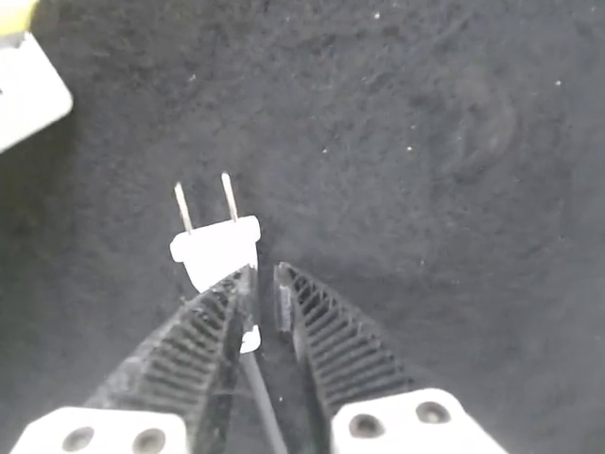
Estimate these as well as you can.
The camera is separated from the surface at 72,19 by 4.4 inches.
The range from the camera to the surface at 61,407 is 5.2 inches.
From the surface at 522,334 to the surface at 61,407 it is 5.8 inches.
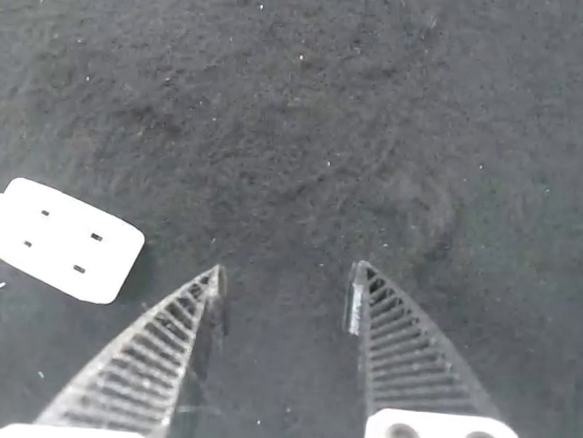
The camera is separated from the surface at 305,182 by 7.2 inches.
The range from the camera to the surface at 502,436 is 3.2 inches.
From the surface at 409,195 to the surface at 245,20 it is 3.8 inches.
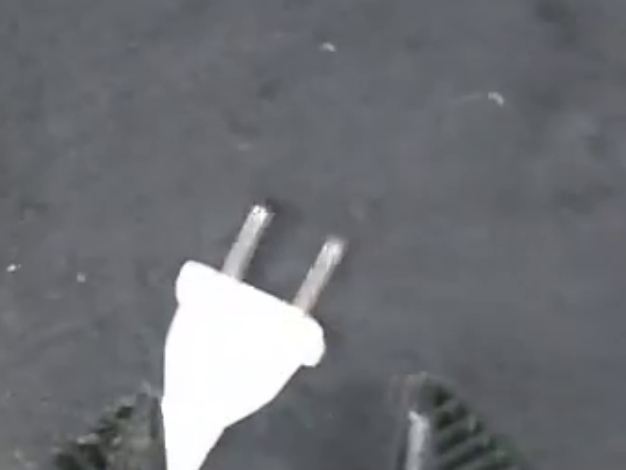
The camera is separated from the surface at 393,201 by 5.2 inches.
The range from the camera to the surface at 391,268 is 5.4 inches.
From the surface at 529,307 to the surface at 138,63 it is 2.9 inches.
